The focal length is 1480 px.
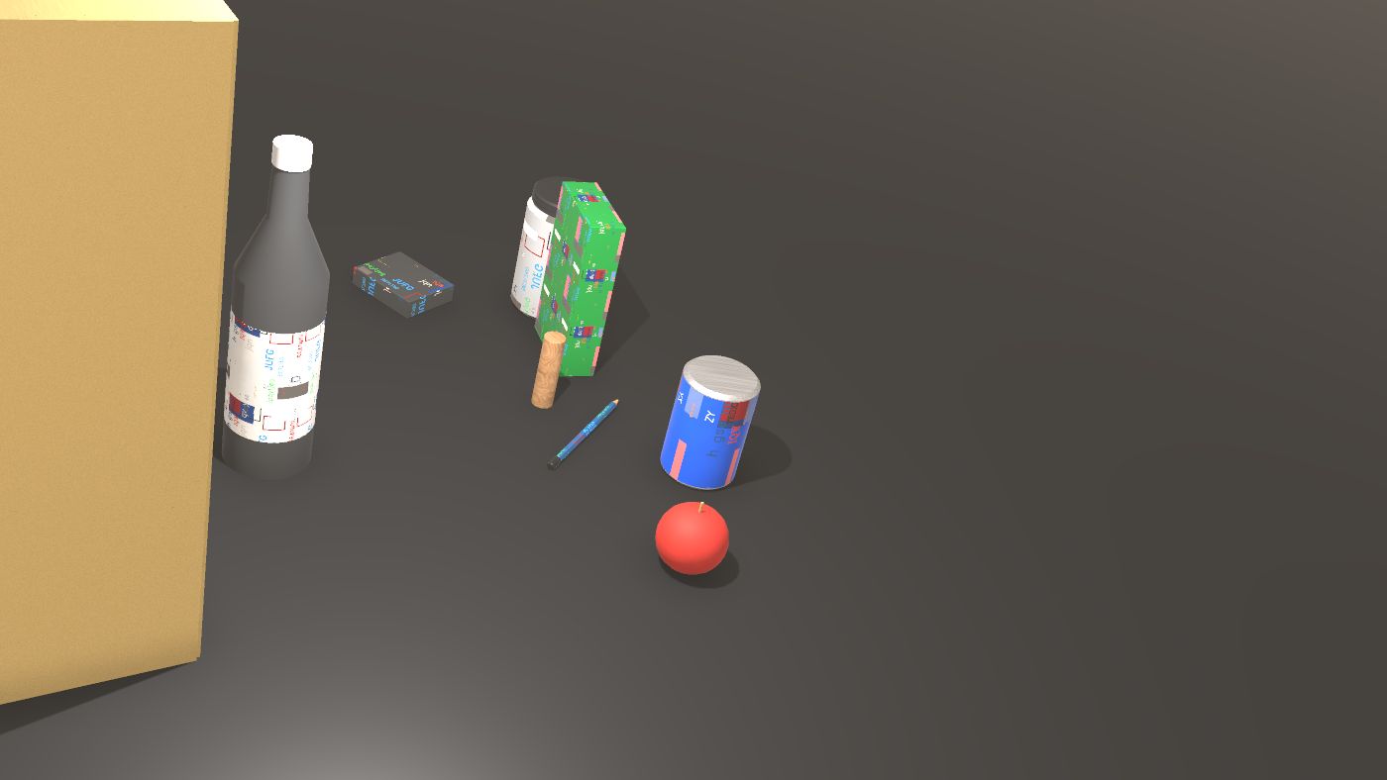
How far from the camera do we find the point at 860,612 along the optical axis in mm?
1303

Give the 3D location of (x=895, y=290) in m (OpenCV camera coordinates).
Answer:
(0.251, -0.124, 1.844)

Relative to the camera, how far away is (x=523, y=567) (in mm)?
1252

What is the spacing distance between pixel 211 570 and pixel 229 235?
545 mm

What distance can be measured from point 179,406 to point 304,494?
12.86 inches

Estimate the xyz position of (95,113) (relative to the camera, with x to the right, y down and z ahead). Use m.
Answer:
(-0.329, -0.152, 0.813)

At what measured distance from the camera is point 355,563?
121.0 centimetres

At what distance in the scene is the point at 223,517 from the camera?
1.221m

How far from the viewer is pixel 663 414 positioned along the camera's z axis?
149.5cm

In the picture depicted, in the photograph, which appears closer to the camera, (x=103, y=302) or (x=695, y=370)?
(x=103, y=302)

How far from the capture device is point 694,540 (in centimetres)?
125.7

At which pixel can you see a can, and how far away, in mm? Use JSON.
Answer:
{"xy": [709, 422], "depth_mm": 1356}

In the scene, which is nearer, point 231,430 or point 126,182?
point 126,182

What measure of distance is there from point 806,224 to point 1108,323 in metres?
0.409

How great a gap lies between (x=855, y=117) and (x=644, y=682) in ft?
4.440

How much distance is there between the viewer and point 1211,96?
9.297 feet

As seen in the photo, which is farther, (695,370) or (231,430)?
(695,370)

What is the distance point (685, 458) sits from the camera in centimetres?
138.4

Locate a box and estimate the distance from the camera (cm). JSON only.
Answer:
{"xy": [402, 284], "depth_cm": 155.1}
